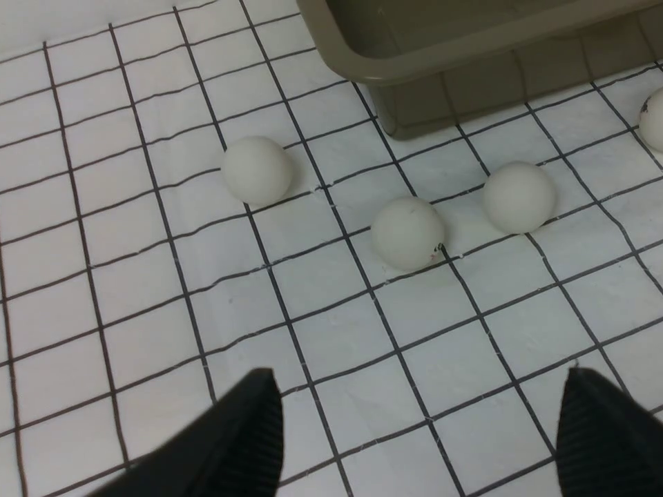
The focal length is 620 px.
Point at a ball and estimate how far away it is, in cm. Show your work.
Position in the image: (519, 187)
Edges: (486, 214), (552, 181)
Span in the image = √((552 − 486)² + (214 − 181)²) = 74 px
Real span ≈ 4.0 cm
Depth = focal length × real span ÷ span in the image = 620 × 4.0 ÷ 74 = 33.5 cm
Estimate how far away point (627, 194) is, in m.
0.373
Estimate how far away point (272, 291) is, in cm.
35.0
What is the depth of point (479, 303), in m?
0.341
